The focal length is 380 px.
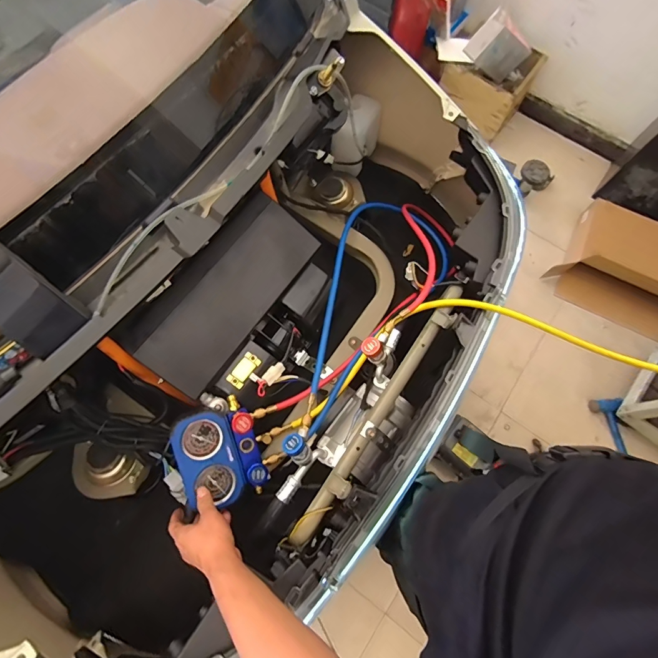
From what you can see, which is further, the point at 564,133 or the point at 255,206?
the point at 564,133

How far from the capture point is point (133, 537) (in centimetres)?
76.9

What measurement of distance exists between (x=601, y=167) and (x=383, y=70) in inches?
71.05

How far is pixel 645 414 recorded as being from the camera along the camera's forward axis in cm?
131.5

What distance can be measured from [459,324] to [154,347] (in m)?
0.500

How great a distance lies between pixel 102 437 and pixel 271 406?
27.7 centimetres

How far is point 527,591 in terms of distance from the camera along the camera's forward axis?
0.274 m

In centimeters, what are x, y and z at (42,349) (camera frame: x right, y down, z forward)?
(-36.2, 2.6, 48.4)

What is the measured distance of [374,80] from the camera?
86.1 cm

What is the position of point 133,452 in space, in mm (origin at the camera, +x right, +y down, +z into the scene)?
(-333, 210, 652)

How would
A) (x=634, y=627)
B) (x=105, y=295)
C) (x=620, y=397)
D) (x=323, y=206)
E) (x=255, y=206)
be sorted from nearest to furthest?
(x=634, y=627), (x=105, y=295), (x=255, y=206), (x=323, y=206), (x=620, y=397)

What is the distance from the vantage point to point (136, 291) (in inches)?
21.89

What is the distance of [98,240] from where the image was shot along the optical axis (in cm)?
96.6

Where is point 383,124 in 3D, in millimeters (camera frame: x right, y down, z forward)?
(136, -516, 966)

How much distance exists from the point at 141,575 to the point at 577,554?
82.0 cm

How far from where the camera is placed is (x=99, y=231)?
3.175 ft

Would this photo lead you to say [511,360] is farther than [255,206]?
Yes

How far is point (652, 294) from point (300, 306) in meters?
1.668

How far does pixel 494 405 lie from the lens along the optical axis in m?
1.483

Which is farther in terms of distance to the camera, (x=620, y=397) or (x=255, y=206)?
(x=620, y=397)

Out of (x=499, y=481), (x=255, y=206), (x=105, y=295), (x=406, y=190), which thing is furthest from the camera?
(x=406, y=190)

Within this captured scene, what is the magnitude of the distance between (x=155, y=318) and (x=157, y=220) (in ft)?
0.536

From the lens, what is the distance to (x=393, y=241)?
103.2 cm
